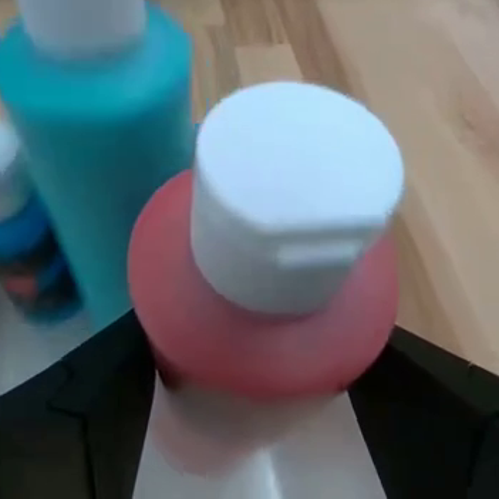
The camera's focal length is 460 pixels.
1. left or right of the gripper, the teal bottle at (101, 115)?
Left
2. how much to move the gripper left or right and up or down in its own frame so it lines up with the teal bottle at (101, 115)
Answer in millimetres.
Left: 33 millimetres, up: 47 millimetres
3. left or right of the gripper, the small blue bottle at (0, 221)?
Left
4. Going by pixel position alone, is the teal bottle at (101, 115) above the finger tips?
Yes
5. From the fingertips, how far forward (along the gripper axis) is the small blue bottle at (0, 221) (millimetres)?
49 millimetres
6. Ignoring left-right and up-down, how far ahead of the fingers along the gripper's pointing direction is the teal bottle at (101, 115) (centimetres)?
0.5 centimetres
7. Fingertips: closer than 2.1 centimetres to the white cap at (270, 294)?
No
